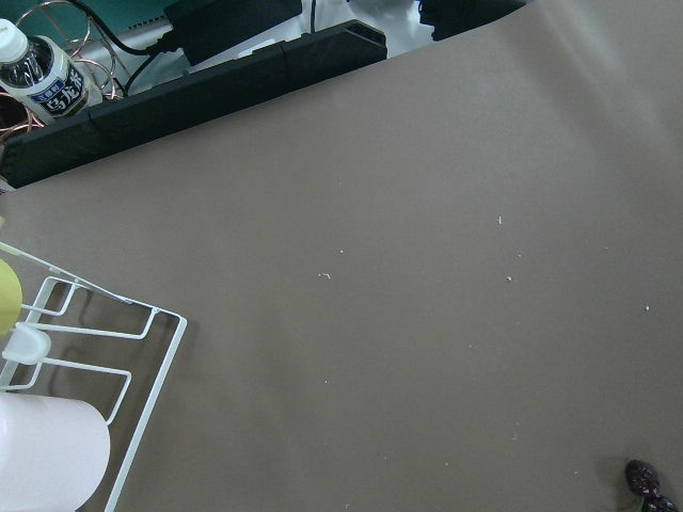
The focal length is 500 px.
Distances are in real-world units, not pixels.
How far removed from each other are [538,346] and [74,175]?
0.459 meters

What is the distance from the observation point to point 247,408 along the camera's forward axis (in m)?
0.411

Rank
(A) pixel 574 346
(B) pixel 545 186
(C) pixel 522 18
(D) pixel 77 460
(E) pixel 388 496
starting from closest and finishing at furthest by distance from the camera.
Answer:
(D) pixel 77 460, (E) pixel 388 496, (A) pixel 574 346, (B) pixel 545 186, (C) pixel 522 18

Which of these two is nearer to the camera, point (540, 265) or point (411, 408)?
point (411, 408)

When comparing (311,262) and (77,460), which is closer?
(77,460)

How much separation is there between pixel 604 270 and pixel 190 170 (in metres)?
0.392

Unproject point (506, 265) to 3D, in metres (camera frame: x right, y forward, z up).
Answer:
(0.146, 0.440, -0.005)

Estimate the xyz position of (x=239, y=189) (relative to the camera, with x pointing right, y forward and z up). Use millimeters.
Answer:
(-97, 473, 66)

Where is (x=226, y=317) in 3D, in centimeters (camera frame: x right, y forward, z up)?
(-10.1, 43.5, -5.1)

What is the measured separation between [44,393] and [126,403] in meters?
0.073

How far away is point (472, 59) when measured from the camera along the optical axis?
50.9 centimetres

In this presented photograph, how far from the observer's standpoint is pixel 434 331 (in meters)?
0.424

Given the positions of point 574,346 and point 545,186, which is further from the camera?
point 545,186

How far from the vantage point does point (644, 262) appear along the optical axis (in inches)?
17.16

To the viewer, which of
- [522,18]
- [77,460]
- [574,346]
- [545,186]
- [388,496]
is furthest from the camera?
[522,18]

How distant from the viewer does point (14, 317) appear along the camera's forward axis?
364 millimetres

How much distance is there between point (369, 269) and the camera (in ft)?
1.455

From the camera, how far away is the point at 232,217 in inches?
18.28

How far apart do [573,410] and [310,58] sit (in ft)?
1.282

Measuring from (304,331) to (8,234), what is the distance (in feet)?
0.982

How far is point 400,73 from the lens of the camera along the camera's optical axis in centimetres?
50.7

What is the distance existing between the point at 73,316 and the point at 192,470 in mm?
173

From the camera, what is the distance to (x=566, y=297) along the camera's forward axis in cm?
42.9
